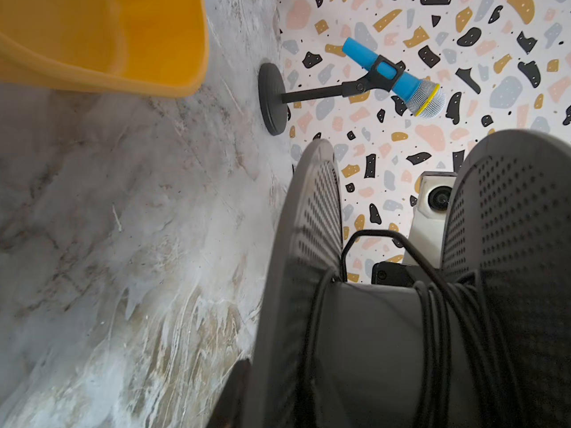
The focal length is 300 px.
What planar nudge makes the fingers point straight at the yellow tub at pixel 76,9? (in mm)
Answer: 123 millimetres to the left, 108 millimetres up.
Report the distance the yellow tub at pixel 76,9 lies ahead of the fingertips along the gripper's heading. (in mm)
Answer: About 154 millimetres.
